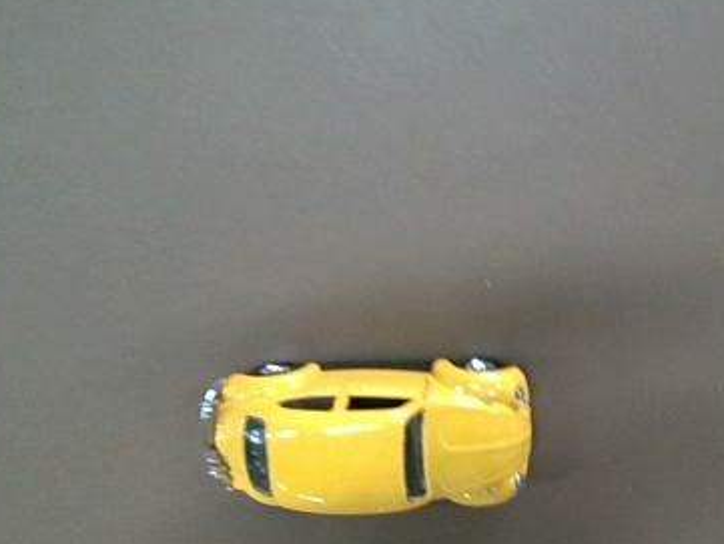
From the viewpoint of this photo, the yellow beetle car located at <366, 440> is 23.8 cm away.
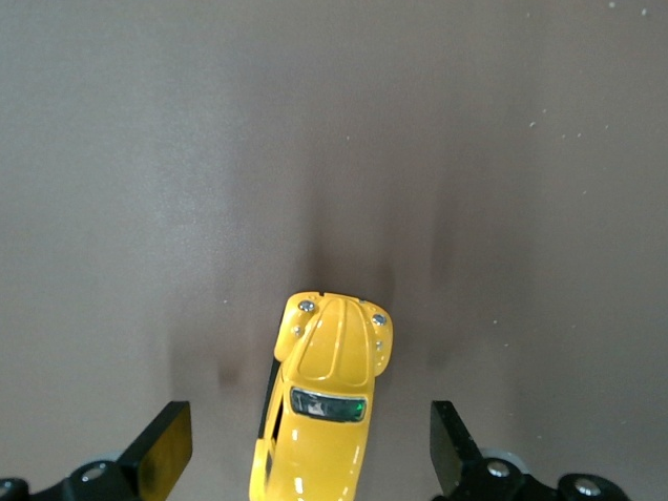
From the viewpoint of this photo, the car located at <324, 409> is 15.6 cm away.
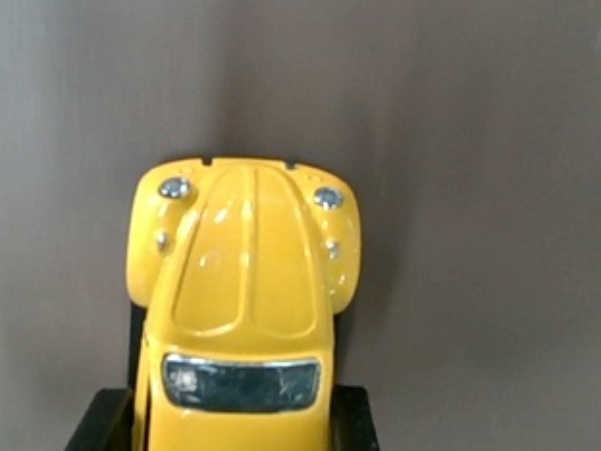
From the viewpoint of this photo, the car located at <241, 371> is 13.5 cm away.
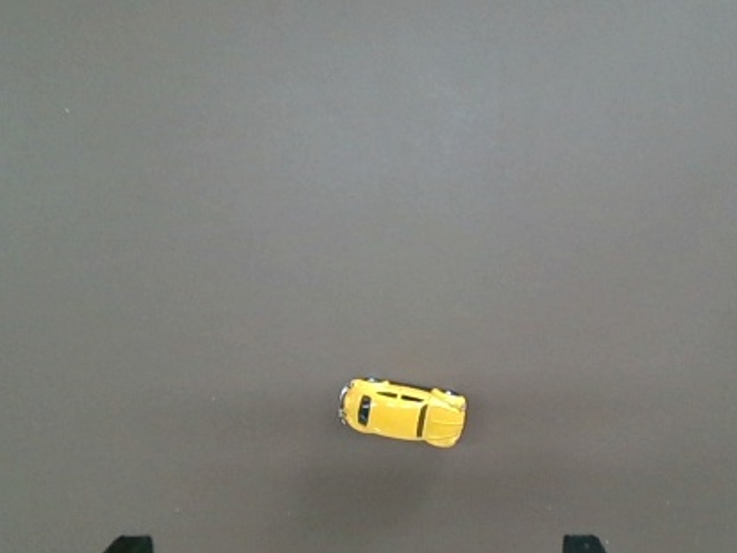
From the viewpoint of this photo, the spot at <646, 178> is 58.8 cm away.
